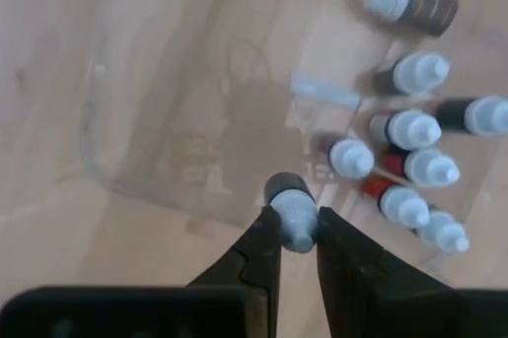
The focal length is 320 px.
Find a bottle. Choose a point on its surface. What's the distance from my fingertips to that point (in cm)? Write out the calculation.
Where the fingertips would meet: at (300, 232), depth ~ 10.9 cm
Bottle: at (488, 116), depth ~ 14.1 cm
Forward = object depth - fingertip depth = 14.1 - 10.9 = 3.2 cm
Right of the fingertips ~ 8.7 cm
Down from the fingertips ~ -4.6 cm
Distance = sqrt(forward**2 + right**2 + down**2) = sqrt(3.2**2 + 8.7**2 + (-4.6)**2) = 10.3 cm
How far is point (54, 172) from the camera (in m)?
0.172
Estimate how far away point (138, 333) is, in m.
0.036
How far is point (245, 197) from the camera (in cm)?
17.9
